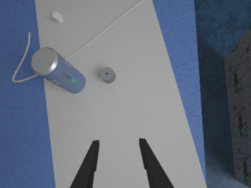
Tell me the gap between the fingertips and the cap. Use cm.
44.6 cm
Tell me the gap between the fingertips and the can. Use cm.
23.3 cm
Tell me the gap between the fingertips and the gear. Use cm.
28.6 cm
